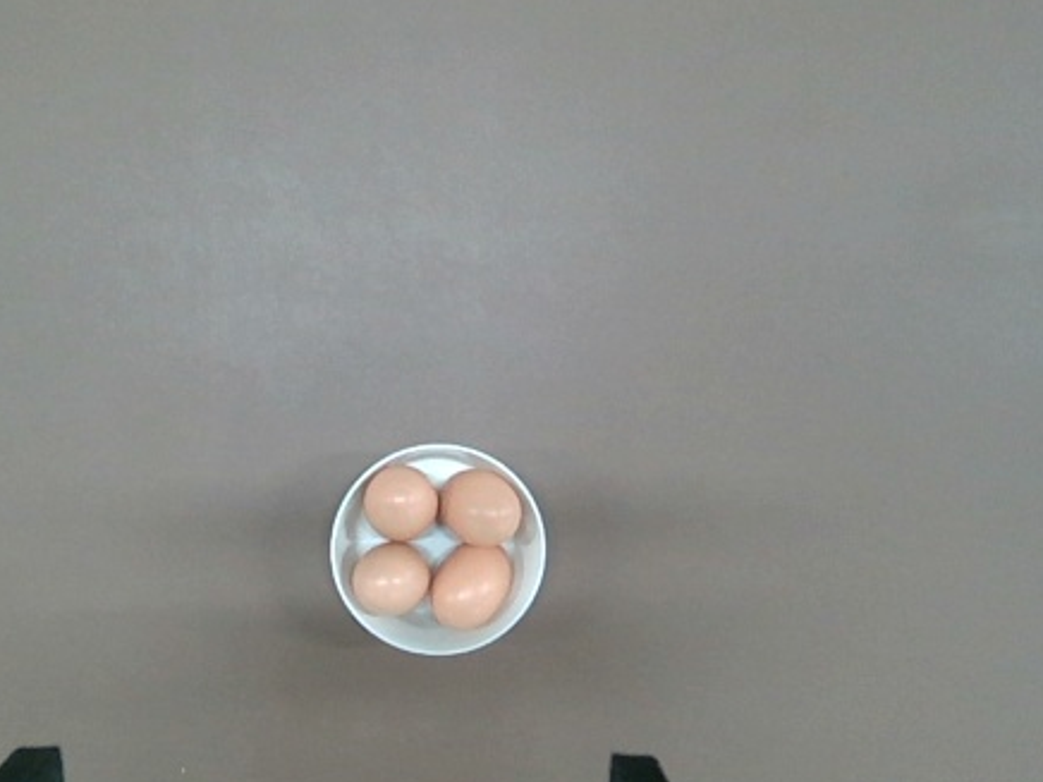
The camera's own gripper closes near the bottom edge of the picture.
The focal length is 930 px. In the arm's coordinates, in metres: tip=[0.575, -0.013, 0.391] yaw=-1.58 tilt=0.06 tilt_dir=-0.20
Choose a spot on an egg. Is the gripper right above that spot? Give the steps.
Egg: at (472, 587)
Going straight down, the gripper lands at: (373, 506)
Gap right in the picture: about 0.055 m
Gap up in the picture: about -0.046 m
Picture right, in the arm's axes = (cos(yaw), sin(yaw)) = (cos(-1.58), sin(-1.58)) = (-0.009, -1.000)
Picture up, in the arm's axes = (-sin(yaw), cos(yaw)) = (1.000, -0.009)
Move = gap right * picture right + gap up * picture up = 0.055 * (-0.009, -1.000) + (-0.046) * (1.000, -0.009) = (-0.046, -0.055) m
Target = tip + move = (0.575, -0.013) + (-0.046, -0.055) = (0.529, -0.068) m
Distance to move = sqrt((-0.046)^2 + (-0.055)^2) = 0.072 m
Lined up (within 0.02 m)? 0.072 >= 0.02, so no
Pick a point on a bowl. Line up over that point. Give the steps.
Bowl: at (417, 634)
Going straight down, the gripper lands at: (373, 506)
Gap right in the picture: about 0.025 m
Gap up in the picture: about -0.076 m
Picture right, in the arm's axes = (cos(yaw), sin(yaw)) = (cos(-1.58), sin(-1.58)) = (-0.009, -1.000)
Picture up, in the arm's axes = (-sin(yaw), cos(yaw)) = (1.000, -0.009)
Move = gap right * picture right + gap up * picture up = 0.025 * (-0.009, -1.000) + (-0.076) * (1.000, -0.009) = (-0.076, -0.024) m
Target = tip + move = (0.575, -0.013) + (-0.076, -0.024) = (0.499, -0.037) m
Distance to move = sqrt((-0.076)^2 + (-0.024)^2) = 0.080 m
Lined up to begin with (within 0.02 m)? 0.080 >= 0.02, so no
